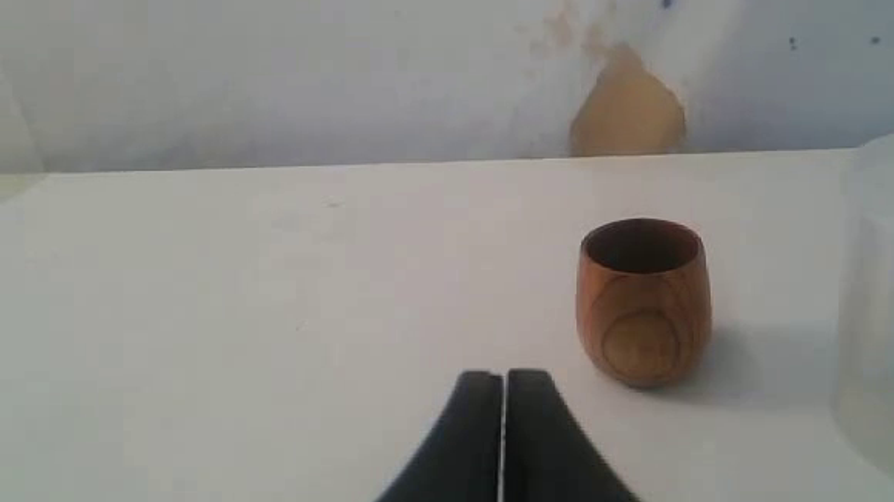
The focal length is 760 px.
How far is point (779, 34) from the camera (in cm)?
70.2
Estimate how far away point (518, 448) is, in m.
0.09
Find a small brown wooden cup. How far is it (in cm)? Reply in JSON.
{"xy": [641, 290], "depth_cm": 38.7}
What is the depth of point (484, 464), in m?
0.09
